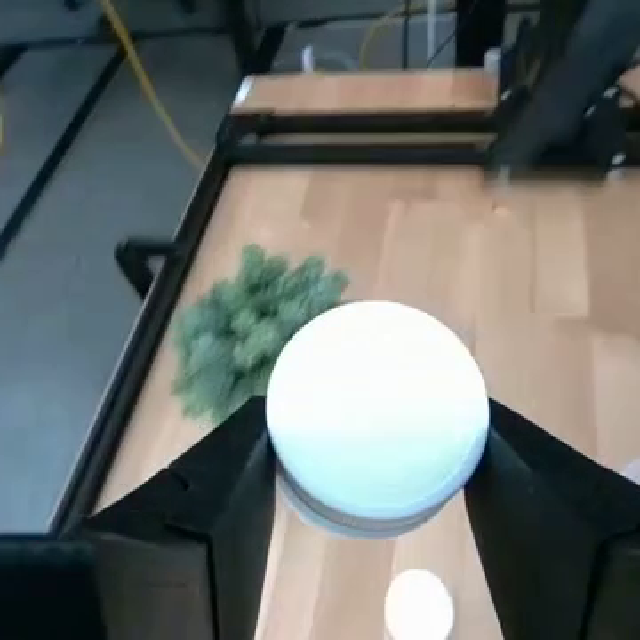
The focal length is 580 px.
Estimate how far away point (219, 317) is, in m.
0.393
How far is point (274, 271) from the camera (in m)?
0.419
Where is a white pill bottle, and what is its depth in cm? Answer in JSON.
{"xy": [379, 413], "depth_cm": 9.0}
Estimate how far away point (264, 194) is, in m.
0.654
